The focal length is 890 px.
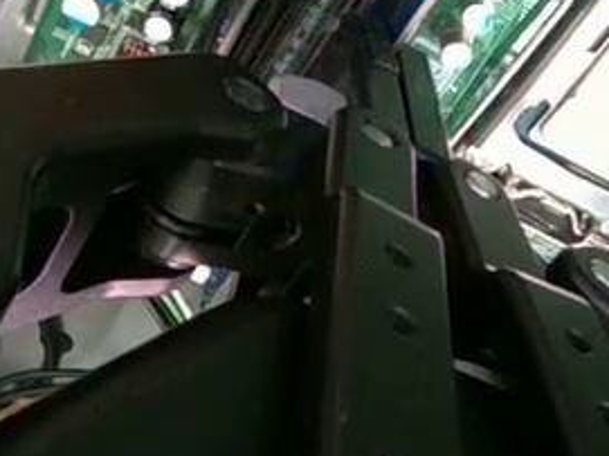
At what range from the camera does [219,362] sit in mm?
82

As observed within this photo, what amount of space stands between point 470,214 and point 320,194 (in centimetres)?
2.3

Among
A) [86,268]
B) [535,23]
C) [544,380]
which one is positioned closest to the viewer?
[544,380]

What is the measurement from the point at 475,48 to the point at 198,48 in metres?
0.058

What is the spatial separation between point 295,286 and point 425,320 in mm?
15

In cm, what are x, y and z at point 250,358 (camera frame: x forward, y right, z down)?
(8.4, -0.5, 1.2)

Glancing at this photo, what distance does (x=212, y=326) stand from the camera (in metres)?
0.087

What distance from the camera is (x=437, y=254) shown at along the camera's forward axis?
0.102 m

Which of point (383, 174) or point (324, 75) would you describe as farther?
point (324, 75)

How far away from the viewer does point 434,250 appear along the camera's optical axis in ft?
0.338

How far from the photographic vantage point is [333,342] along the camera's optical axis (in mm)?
81

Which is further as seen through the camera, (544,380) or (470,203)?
(470,203)

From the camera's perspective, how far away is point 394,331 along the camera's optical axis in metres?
0.087

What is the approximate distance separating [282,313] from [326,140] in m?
0.040

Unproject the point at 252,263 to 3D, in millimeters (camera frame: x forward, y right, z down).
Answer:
(113, -6, 4)

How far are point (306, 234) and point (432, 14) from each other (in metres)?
0.090

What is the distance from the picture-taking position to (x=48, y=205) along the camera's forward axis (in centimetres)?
9.6

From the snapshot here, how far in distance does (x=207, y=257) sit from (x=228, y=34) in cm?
6.6

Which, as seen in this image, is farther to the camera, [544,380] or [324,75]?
[324,75]

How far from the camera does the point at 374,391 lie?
7.7 centimetres

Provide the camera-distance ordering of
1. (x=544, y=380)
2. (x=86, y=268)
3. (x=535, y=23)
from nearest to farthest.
(x=544, y=380) → (x=86, y=268) → (x=535, y=23)

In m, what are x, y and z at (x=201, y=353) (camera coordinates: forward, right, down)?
(0.083, -0.009, 0.011)

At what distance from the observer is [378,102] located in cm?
14.1
